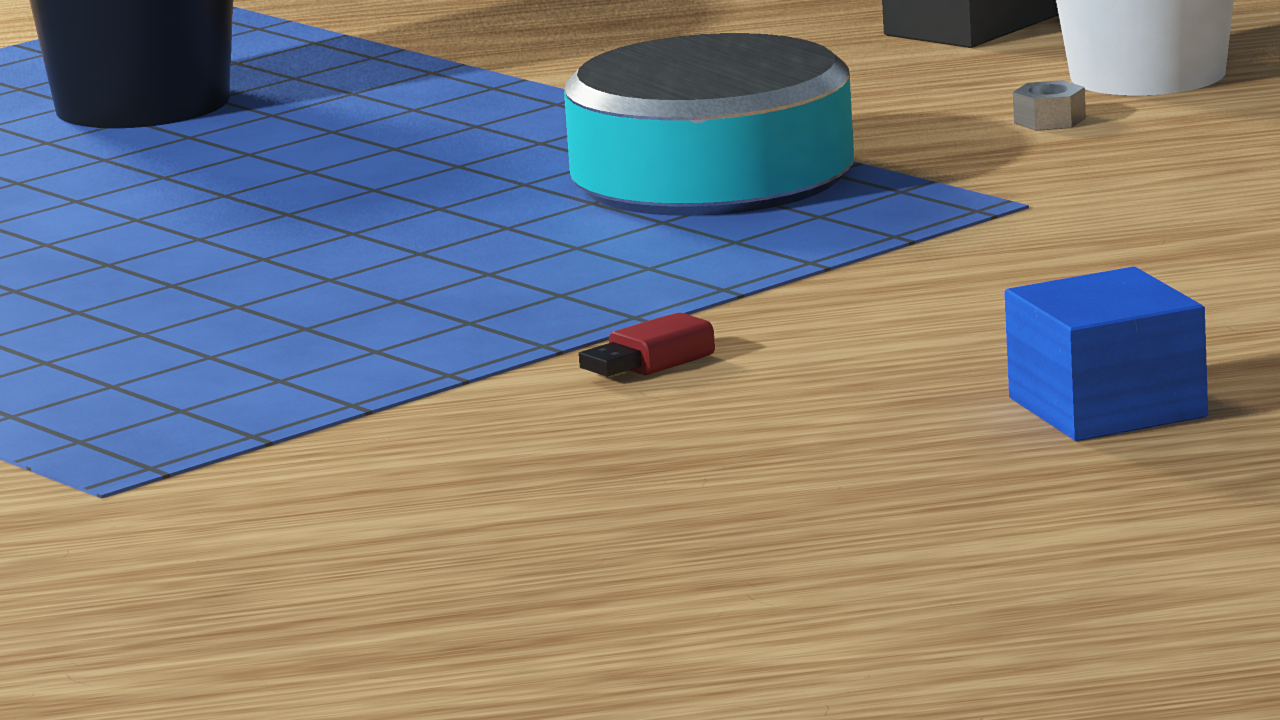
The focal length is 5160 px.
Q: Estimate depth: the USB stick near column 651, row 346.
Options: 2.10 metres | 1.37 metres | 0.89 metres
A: 1.37 metres
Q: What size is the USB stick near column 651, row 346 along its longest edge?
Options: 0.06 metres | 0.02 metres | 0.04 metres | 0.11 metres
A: 0.04 metres
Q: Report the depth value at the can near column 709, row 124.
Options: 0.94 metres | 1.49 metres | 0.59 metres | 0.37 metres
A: 1.49 metres
